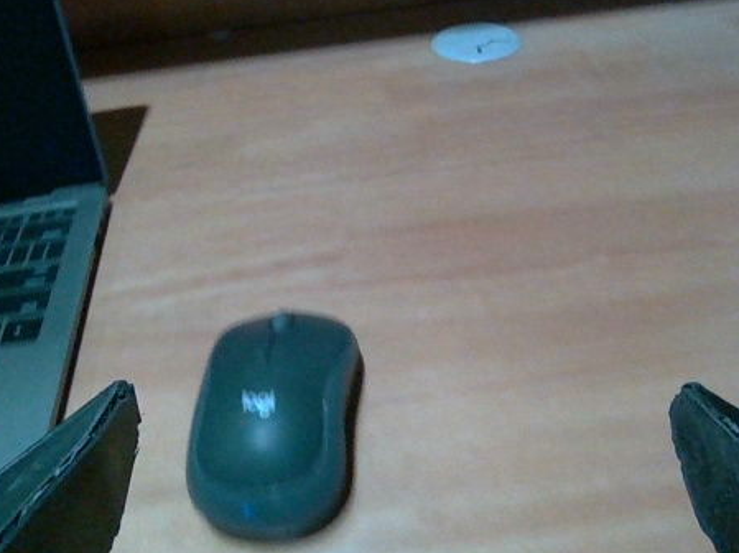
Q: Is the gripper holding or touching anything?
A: No, the gripper is open and isn't holding anything.
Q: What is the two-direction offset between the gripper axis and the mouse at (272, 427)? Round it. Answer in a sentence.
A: 3 centimetres to the left and 9 centimetres down should do it.
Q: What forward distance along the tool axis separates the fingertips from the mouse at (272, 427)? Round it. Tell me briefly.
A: 9 centimetres.
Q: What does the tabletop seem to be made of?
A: Light wood or wood-look laminate
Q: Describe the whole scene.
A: A dark computer mouse with a light logo sits on a pale wood-look surface, with part of an open laptop on the left. A flat, pale round object with a dark mark lies near the far edge. The two gripper fingers show at the lower left and right, and the picture is dim and a little blurry.
